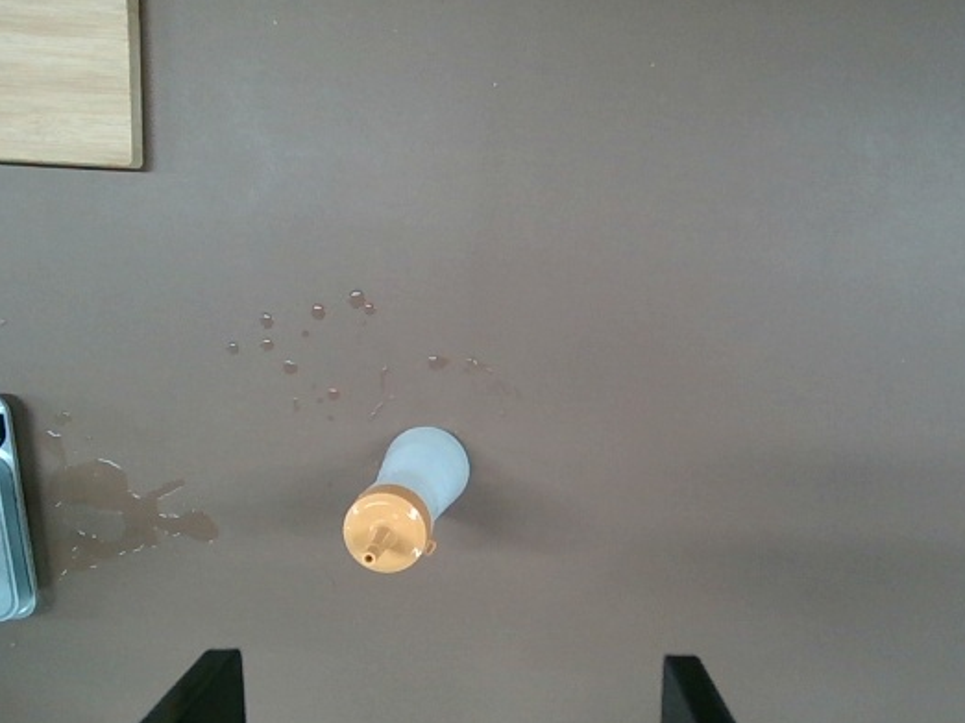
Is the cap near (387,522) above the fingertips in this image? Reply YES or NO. YES.
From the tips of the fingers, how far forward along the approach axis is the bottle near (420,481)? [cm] Looks like 32.0 centimeters.
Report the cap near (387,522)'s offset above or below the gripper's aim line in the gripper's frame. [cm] Move the gripper 4.2 centimeters down.
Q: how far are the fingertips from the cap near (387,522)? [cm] Around 28.5 centimeters to the cap near (387,522).
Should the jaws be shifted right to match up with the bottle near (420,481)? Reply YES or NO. NO
